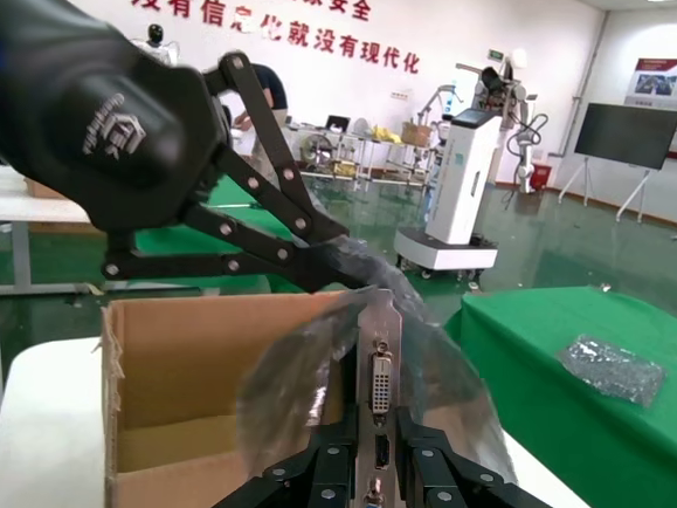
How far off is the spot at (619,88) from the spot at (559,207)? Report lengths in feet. 6.4 ft
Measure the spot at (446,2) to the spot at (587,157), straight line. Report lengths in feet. 10.0 ft
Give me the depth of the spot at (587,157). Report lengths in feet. 21.8 ft
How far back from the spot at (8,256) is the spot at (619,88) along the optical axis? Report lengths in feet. 12.8 ft
